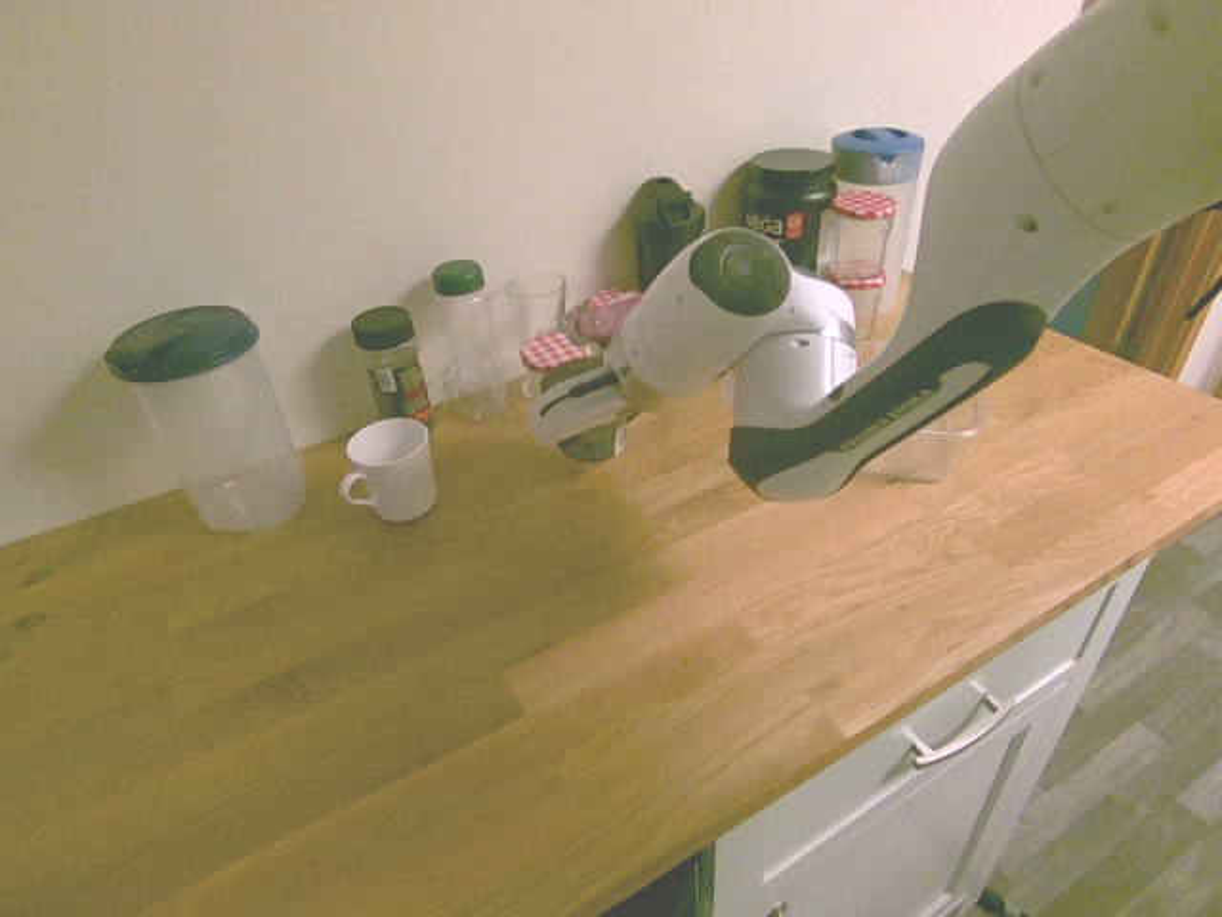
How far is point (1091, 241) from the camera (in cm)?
31.5
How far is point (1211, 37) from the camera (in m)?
0.256
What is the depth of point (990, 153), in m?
0.328
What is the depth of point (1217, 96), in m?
0.261
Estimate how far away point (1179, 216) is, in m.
0.296
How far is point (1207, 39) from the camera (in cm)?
25.6
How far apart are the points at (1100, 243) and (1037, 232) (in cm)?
2.4
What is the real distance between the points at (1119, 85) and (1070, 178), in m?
0.035
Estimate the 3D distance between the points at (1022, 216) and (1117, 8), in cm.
7.8
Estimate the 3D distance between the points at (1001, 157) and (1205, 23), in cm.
7.8
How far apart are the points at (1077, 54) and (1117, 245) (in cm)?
7.8
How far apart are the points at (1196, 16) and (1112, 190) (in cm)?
6.0
